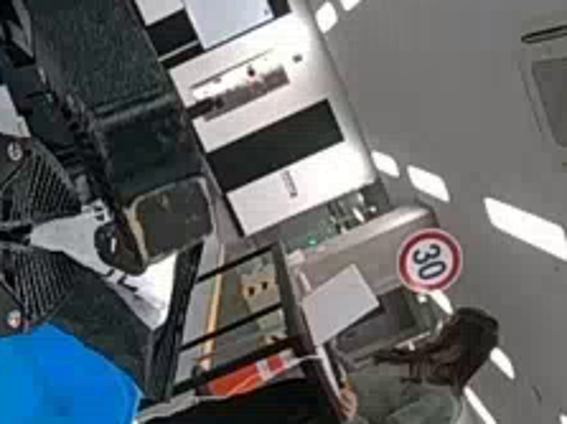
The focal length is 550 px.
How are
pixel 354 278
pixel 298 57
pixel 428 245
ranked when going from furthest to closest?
pixel 298 57 > pixel 428 245 > pixel 354 278

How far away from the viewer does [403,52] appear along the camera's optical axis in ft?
16.137

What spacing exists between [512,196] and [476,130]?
567 mm

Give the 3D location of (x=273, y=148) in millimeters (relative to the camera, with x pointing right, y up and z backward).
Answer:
(-140, 795, -6982)

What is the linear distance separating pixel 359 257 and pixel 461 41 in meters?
2.792

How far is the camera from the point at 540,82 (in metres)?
3.275

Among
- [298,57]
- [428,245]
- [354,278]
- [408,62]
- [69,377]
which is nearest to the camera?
[69,377]

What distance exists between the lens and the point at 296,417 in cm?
184.6

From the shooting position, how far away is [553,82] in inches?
124.40

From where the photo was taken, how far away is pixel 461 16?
3.783 m

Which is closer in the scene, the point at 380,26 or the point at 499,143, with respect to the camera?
the point at 499,143

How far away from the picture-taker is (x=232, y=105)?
676.8 centimetres

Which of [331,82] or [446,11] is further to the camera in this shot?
[331,82]

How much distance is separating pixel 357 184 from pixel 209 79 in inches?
90.16

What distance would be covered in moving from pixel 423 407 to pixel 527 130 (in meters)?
2.327

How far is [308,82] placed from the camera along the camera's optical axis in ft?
22.410

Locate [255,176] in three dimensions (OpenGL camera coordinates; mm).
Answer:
(-367, 448, -7033)

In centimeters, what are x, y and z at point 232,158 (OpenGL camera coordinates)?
(-64.8, 66.6, -693.3)

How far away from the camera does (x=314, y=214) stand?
7.279m

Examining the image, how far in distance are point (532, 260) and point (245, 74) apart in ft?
12.800

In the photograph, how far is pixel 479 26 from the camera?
11.936ft

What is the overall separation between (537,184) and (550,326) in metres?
1.374

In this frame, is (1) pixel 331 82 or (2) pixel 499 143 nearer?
(2) pixel 499 143
